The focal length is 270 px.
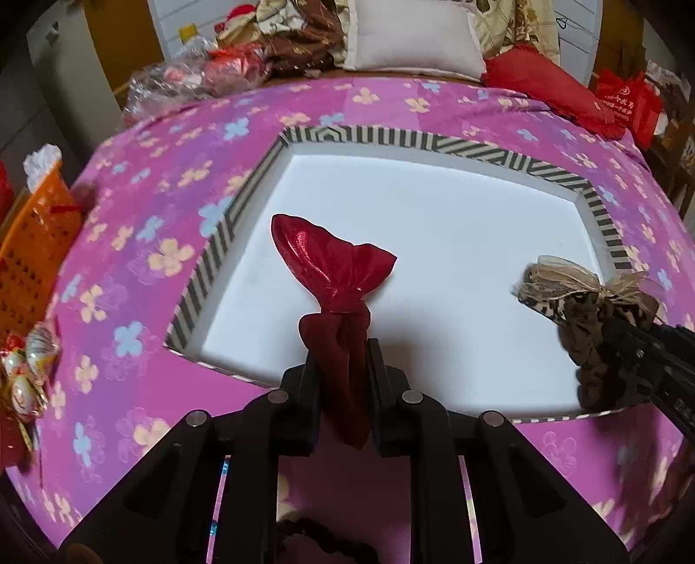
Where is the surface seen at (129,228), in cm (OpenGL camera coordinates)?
(-25.9, 6.7, -24.2)

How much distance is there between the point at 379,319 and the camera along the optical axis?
16.4 centimetres

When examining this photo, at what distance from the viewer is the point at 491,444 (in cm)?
5.4

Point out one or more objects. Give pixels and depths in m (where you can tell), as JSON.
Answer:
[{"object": "orange basket", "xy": [34, 251]}, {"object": "leopard pouch", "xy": [582, 303]}, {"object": "red organza pouch", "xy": [334, 269], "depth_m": 0.126}, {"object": "white pillow", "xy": [413, 39]}, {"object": "pink flowered bedspread", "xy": [143, 226], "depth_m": 0.238}]

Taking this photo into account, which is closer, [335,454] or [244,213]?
[335,454]

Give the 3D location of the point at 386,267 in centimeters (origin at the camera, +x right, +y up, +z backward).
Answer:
(2.3, 0.9, -14.3)

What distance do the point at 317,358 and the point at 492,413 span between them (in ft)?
0.21

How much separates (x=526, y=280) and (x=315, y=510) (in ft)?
0.69

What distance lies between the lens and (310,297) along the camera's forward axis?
0.17 m

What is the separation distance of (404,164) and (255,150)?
0.586 ft

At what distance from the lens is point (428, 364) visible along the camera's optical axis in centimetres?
14.8

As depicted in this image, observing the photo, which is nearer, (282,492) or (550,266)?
(282,492)

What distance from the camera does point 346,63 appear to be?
21.08 inches

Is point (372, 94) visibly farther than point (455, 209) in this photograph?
Yes

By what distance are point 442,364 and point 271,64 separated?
78.5cm

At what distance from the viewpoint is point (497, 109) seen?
30.3 cm

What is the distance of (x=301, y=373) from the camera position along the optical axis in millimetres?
93

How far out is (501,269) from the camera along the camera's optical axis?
0.17 m
